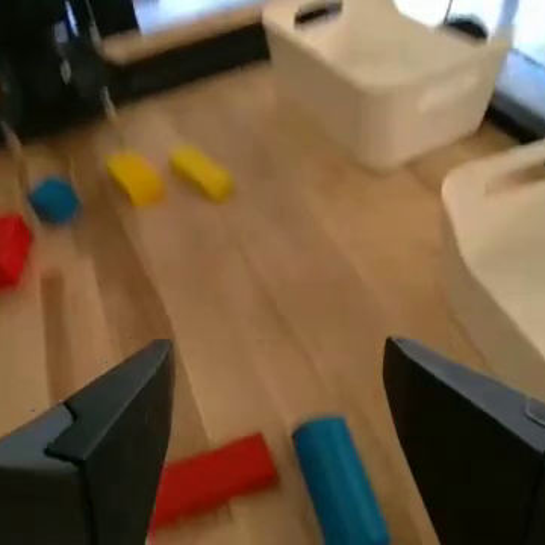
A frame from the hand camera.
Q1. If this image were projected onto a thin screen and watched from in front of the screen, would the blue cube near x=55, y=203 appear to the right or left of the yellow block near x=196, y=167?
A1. left

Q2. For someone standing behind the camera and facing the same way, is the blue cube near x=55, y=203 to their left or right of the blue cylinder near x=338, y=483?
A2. left

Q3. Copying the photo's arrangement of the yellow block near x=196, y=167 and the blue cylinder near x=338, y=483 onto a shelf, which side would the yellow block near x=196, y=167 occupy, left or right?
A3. left

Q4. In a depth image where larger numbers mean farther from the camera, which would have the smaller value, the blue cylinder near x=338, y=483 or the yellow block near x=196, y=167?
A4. the blue cylinder

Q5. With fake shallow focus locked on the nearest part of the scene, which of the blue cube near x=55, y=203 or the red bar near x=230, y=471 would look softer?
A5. the blue cube

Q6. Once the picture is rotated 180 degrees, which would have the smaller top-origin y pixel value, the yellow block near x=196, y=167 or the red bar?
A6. the red bar

